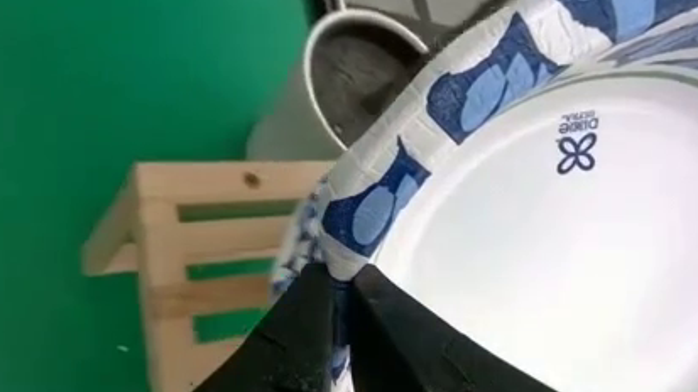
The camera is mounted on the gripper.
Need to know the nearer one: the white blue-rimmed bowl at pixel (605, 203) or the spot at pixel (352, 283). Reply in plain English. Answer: Looks like the spot at pixel (352, 283).
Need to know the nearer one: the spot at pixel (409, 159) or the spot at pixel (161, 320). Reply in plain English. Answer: Looks like the spot at pixel (409, 159).
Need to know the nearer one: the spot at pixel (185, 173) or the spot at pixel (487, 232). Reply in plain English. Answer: Looks like the spot at pixel (487, 232).
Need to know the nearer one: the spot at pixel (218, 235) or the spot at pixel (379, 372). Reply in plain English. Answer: Looks like the spot at pixel (379, 372).
